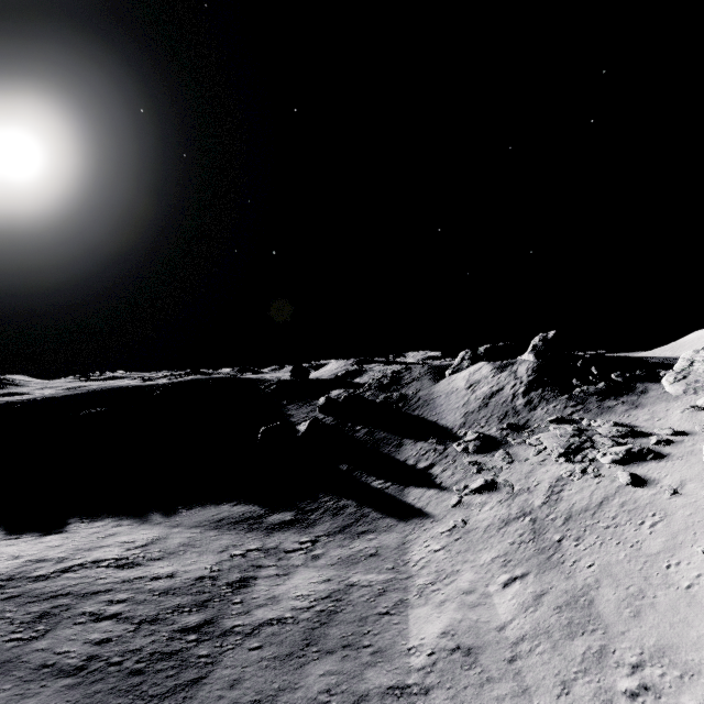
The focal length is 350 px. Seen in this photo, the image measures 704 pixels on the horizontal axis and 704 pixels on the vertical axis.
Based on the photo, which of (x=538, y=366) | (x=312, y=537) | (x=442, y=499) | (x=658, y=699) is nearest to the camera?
(x=658, y=699)

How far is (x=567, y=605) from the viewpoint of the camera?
1341cm

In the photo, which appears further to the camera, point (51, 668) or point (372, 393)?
point (372, 393)

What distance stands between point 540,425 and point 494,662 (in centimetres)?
1917

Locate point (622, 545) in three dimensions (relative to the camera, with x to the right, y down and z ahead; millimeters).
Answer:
(11897, 8505, 15508)

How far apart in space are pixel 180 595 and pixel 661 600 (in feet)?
62.7

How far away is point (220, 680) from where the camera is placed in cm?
1153

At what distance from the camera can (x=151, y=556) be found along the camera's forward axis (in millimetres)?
19266

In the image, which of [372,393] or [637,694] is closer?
[637,694]

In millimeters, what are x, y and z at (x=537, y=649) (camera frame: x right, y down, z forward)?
(6376, 10236, 12109)

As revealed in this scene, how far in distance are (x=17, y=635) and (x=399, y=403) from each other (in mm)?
32528

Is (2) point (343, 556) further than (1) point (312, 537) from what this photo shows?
No

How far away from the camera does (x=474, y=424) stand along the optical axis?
102 ft

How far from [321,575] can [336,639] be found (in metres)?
4.42

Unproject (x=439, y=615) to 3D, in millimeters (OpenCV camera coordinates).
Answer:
(3587, 10806, 14438)

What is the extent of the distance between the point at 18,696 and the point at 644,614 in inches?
804

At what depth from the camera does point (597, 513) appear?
17.9 meters

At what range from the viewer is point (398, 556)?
757 inches

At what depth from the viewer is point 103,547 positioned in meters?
20.2

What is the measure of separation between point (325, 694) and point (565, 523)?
13781 mm

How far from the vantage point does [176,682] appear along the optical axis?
11.4 metres

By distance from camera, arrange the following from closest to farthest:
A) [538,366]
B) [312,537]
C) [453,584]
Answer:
1. [453,584]
2. [312,537]
3. [538,366]

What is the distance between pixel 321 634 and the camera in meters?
13.7
